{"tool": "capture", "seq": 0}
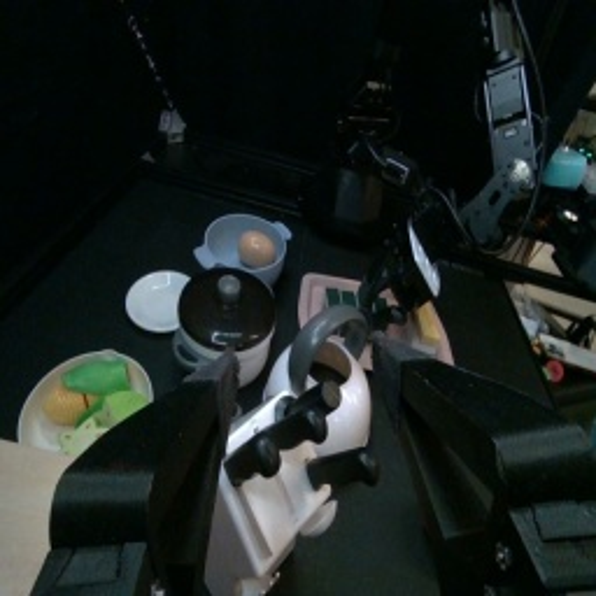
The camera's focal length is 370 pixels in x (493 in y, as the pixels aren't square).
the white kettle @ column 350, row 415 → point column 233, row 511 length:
0.158 metres
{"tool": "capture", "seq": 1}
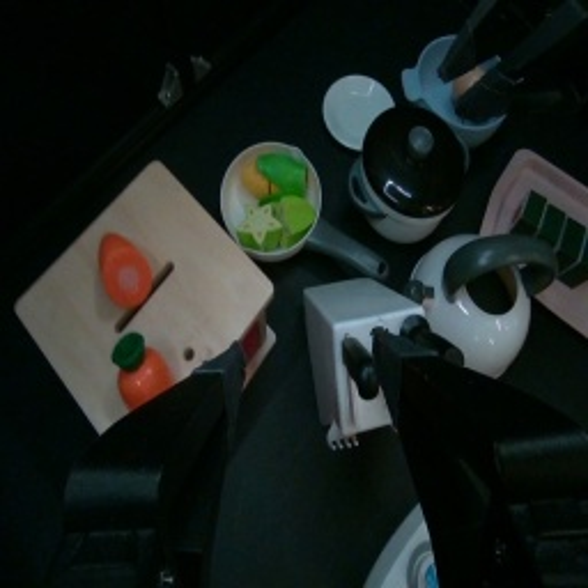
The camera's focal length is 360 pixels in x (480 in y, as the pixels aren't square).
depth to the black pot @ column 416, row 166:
0.350 metres
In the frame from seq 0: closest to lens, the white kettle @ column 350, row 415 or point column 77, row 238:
the white kettle @ column 350, row 415
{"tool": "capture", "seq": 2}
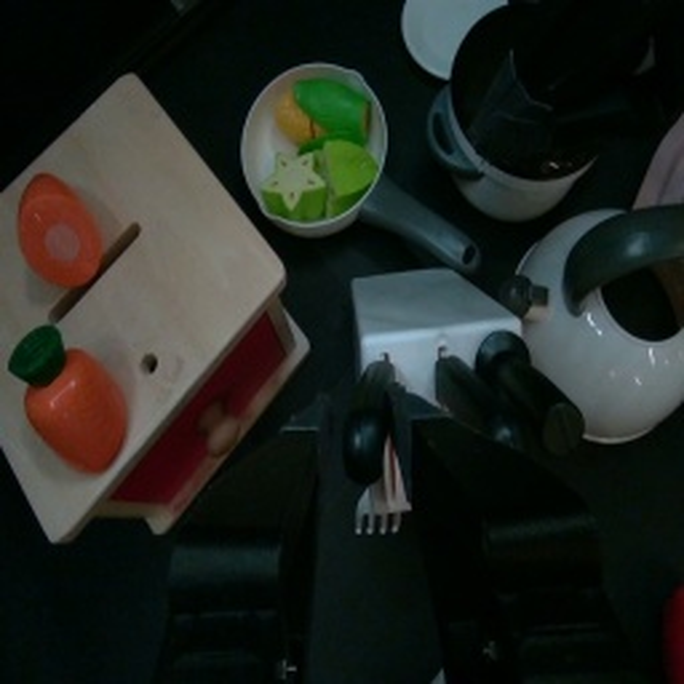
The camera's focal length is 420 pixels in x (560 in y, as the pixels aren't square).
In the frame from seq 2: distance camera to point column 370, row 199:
0.288 metres
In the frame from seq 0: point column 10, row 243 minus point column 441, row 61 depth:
-0.224 metres
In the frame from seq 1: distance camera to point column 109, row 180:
0.421 metres
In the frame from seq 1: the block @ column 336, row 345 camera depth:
0.240 metres
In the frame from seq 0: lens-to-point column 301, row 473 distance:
0.229 metres
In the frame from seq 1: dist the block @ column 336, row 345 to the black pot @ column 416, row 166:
0.187 metres
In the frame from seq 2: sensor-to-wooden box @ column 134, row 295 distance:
0.206 metres
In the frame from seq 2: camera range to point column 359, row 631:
0.257 metres
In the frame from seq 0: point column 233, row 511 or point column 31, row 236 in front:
point column 233, row 511
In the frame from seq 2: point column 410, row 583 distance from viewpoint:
0.261 metres
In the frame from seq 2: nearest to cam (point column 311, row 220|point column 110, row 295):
point column 110, row 295
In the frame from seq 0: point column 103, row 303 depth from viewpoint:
0.442 metres
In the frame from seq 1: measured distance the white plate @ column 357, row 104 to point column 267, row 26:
0.148 metres
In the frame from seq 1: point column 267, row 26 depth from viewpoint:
0.477 metres
